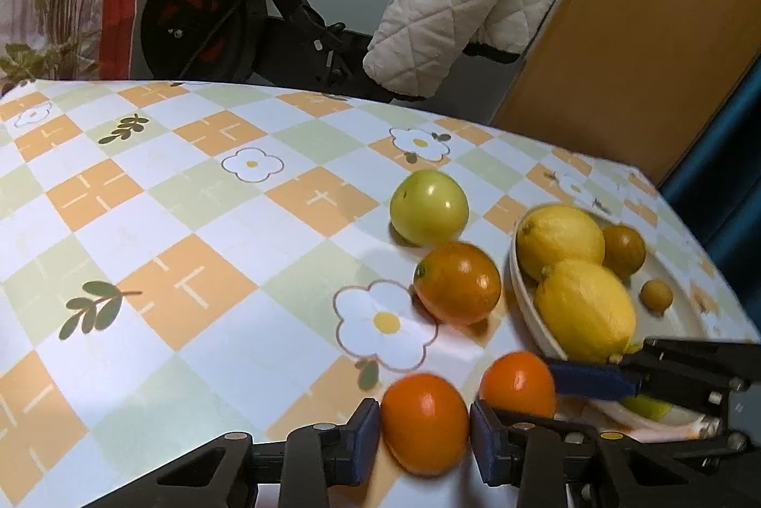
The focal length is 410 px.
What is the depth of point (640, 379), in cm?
16.6
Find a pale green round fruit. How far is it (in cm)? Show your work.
Position in the image: (430, 205)
Endpoints: (389, 211), (467, 203)
Apparent size = √((467 − 389)² + (211 − 203)²) = 78 px
Physical size ≈ 4.6 cm
Distance = focal length × physical size ÷ apparent size = 410 × 4.6 ÷ 78 = 24.2 cm
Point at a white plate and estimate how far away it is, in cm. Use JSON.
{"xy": [681, 320], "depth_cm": 29.2}
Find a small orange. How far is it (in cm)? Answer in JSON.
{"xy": [424, 412], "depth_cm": 14.6}
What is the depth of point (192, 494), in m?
0.062
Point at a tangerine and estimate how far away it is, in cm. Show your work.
Position in the image: (457, 281)
Endpoints: (428, 253), (488, 313)
Apparent size = √((488 − 428)² + (313 − 253)²) = 85 px
Physical size ≈ 4.3 cm
Distance = focal length × physical size ÷ apparent size = 410 × 4.3 ÷ 85 = 20.7 cm
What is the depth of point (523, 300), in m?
0.218
